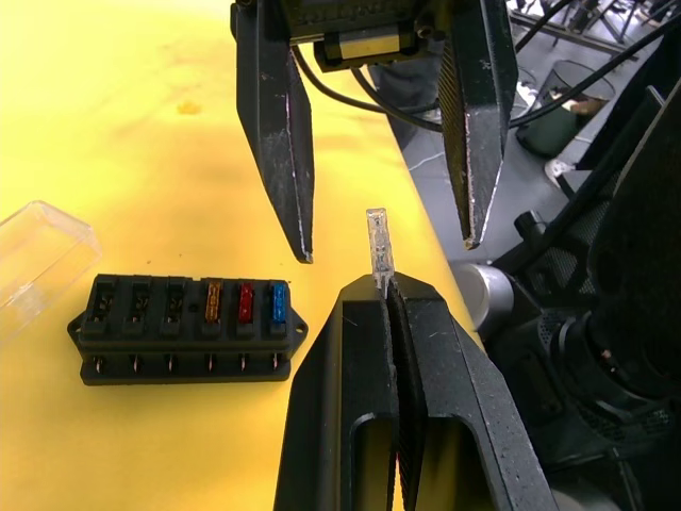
the surface at [488, 132] rearward offset from the surface at [312, 425]:
0.04m
the surface at [536, 254] rearward offset from the surface at [636, 411]:
0.33m
far object the surface at [414, 198] vs the surface at [420, 392]:
The surface at [414, 198]
the surface at [608, 325] distance from viewpoint:
0.28m
distance from the surface at [488, 132] to the surface at [312, 425]:
0.08m
estimated 3D distance, the surface at [608, 325] to the surface at [420, 392]:
0.28m
spatial distance the surface at [536, 254] to the surface at [414, 198]:
0.40m
